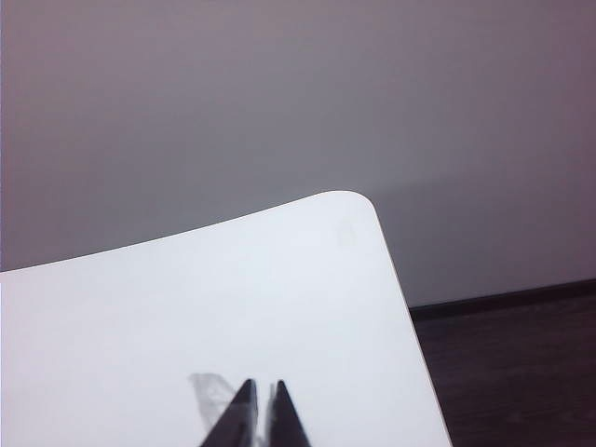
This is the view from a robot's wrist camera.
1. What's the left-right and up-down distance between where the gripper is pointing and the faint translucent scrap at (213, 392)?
left 0.065 metres; down 0.207 metres
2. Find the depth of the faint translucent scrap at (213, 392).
0.334 metres
